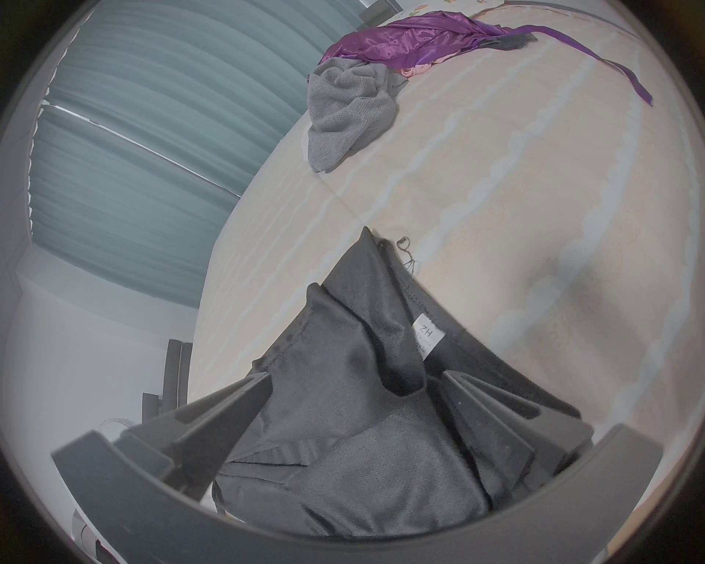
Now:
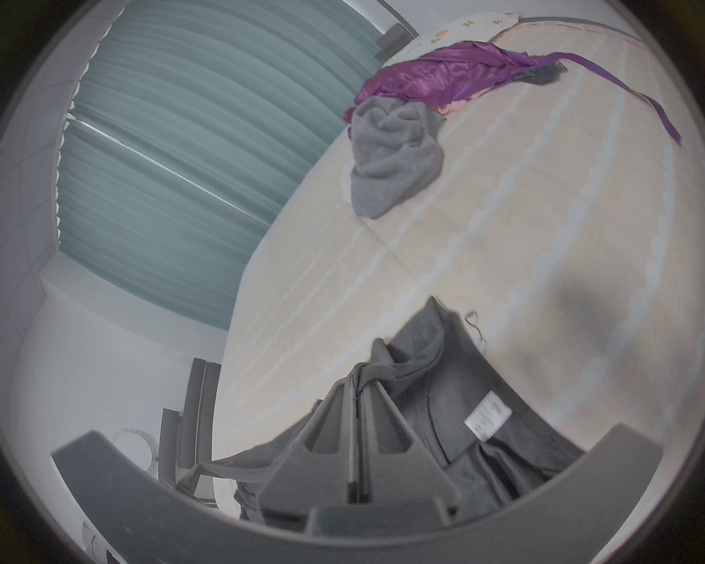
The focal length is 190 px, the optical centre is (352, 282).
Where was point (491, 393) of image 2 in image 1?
[422, 316]
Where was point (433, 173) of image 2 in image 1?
[385, 125]
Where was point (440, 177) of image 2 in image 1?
[391, 128]
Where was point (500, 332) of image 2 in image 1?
[431, 254]
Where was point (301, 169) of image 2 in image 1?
[275, 141]
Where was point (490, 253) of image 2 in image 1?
[426, 184]
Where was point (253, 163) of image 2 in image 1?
[225, 133]
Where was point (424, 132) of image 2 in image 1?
[380, 88]
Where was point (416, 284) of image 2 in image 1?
[356, 222]
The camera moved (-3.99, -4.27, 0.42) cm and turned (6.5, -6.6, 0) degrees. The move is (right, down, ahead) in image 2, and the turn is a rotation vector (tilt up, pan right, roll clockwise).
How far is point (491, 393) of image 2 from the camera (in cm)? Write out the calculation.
In image 1: (422, 316)
Lens distortion: too large to triangulate
Depth by eye ≈ 9.9 cm
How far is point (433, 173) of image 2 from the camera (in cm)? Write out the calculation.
In image 1: (385, 125)
Lens distortion: too large to triangulate
Depth by eye ≈ 22.1 cm
